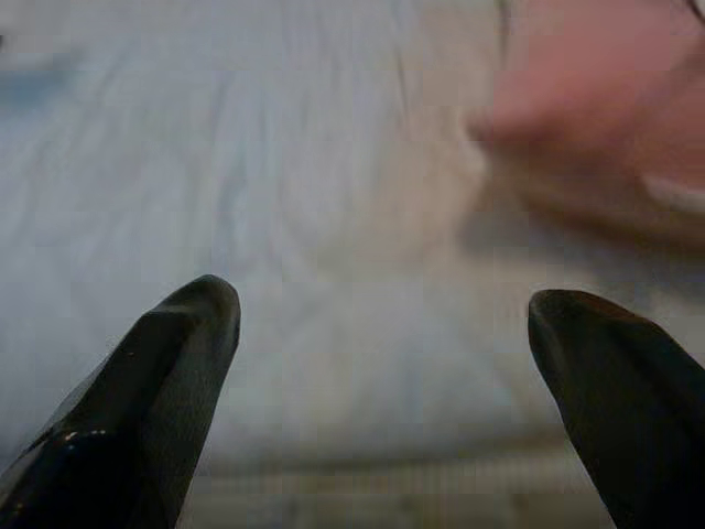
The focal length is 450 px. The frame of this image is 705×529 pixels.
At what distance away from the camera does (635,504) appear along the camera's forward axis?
0.068 metres

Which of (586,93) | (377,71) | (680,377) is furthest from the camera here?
(377,71)

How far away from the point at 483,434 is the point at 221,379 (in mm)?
177

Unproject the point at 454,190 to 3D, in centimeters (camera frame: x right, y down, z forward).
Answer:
(6.2, -4.3, 27.3)

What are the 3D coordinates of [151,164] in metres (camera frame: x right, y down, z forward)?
(-0.131, -0.062, 0.288)

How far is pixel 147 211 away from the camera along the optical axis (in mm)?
262

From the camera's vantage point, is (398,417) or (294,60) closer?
(398,417)

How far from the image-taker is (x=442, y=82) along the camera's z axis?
1.146ft

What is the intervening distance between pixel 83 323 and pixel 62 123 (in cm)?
17.5

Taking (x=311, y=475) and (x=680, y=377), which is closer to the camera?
(x=680, y=377)

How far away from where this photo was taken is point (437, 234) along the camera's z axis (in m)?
0.254

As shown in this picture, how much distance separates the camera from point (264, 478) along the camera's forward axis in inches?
9.03

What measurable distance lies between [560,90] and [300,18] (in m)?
0.327

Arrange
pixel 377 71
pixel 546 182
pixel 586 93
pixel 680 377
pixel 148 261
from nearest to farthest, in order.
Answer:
pixel 680 377 → pixel 586 93 → pixel 546 182 → pixel 148 261 → pixel 377 71

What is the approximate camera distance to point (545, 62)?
192 mm

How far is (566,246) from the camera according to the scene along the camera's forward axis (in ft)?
0.806

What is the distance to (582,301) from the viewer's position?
89 millimetres

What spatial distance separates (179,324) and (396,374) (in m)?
0.162

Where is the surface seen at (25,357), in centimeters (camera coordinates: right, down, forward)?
(-16.0, 4.7, 21.7)

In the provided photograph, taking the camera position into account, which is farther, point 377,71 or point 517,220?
point 377,71

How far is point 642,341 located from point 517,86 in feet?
0.498

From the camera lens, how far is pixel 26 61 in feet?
1.242

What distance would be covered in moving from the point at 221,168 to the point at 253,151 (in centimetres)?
2.5
